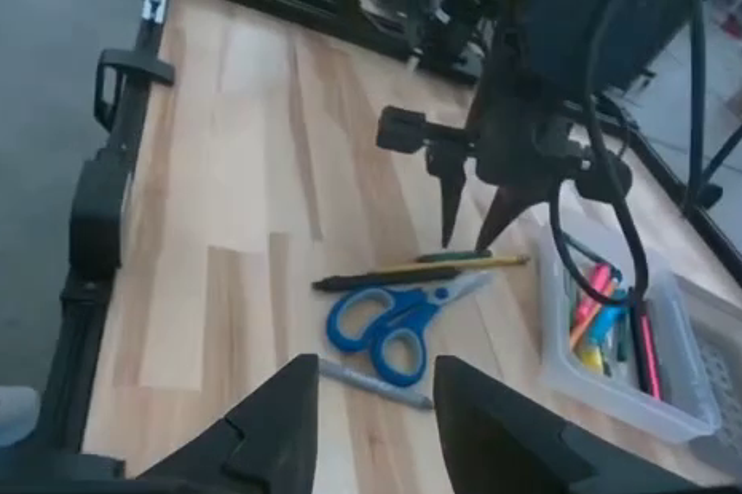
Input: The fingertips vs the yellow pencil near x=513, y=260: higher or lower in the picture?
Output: In the picture, the fingertips appear lower than the yellow pencil near x=513, y=260.
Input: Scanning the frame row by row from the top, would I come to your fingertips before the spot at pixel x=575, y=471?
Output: Yes.
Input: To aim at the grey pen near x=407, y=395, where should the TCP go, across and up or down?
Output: 4.0 centimetres to the right and 12.7 centimetres down, then it's aligned.
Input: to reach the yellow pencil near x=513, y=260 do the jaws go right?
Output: yes
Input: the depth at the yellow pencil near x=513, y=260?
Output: I'd say 48.3 centimetres.
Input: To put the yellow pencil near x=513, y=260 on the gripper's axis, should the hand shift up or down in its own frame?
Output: In the gripper's own frame, pointing straight at the yellow pencil near x=513, y=260 requires the gripper to move down.
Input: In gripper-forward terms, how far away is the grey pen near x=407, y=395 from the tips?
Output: Estimated 18.9 centimetres.
